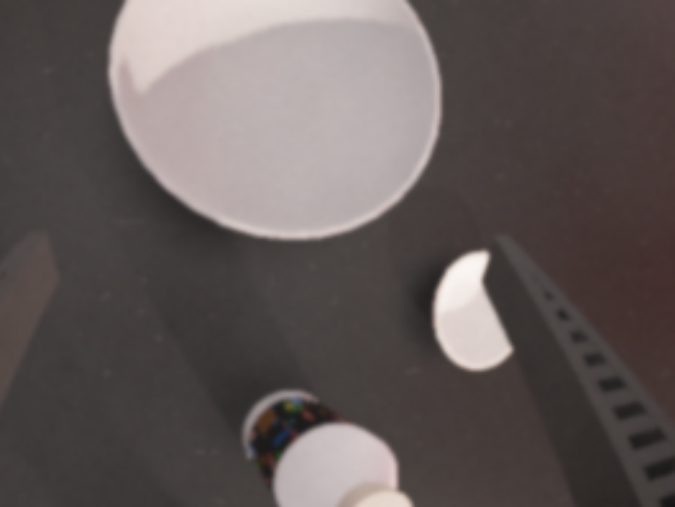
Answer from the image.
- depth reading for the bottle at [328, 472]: 20.1cm.
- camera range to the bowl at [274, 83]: 31.4cm.
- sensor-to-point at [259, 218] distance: 27.3cm.
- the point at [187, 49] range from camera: 28.7cm.
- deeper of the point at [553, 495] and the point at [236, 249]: The point at [553, 495].
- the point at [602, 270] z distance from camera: 42.4cm.
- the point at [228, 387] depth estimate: 29.6cm.
